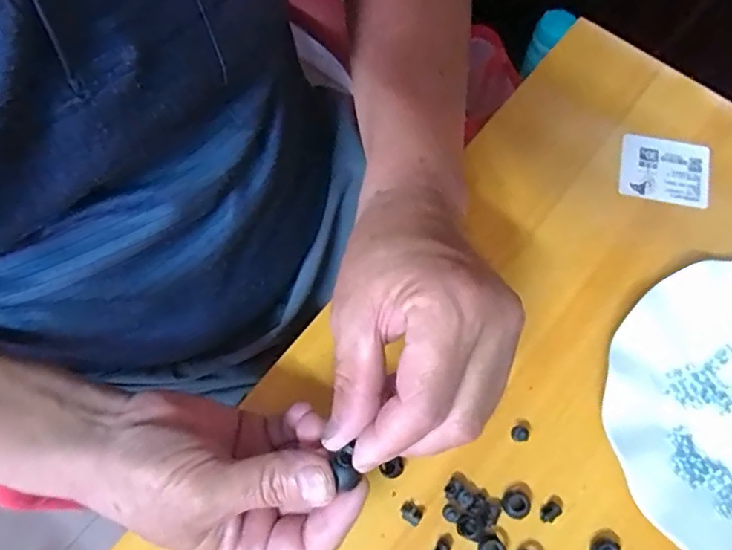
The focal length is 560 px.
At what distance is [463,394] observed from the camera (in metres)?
0.220

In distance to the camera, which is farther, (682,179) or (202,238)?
(682,179)

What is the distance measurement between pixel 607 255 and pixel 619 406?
0.101m

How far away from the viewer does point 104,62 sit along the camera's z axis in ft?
0.710

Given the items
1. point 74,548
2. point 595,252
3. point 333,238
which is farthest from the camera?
point 74,548

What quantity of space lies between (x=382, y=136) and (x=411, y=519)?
0.707ft

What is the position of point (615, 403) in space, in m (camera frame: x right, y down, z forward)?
(0.146, 0.075, 0.327)

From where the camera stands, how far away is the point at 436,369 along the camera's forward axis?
210 mm

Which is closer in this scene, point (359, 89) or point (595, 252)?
point (359, 89)

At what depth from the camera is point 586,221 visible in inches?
15.05

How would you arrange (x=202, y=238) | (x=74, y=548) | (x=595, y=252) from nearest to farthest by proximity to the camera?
(x=202, y=238), (x=595, y=252), (x=74, y=548)

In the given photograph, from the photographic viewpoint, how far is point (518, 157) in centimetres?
40.3

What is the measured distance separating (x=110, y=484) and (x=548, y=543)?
237 mm

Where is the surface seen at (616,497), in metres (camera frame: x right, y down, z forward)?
(0.145, 0.129, 0.324)

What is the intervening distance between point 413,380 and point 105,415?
15.8 cm

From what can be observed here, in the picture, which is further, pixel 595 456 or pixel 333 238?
pixel 333 238

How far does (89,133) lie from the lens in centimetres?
23.2

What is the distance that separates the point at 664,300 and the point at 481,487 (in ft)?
0.514

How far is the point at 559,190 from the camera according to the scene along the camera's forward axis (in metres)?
0.392

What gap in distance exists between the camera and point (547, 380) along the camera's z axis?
34.8cm

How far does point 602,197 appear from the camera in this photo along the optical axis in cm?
39.0

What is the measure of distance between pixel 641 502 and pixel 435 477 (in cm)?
11.2

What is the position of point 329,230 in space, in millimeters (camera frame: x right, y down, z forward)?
(-28, -35, 436)
